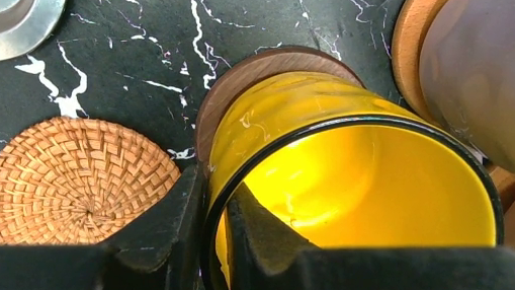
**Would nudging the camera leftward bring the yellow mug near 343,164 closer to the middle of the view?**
no

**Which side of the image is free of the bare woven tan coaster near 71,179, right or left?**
right

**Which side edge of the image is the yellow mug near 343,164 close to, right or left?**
right

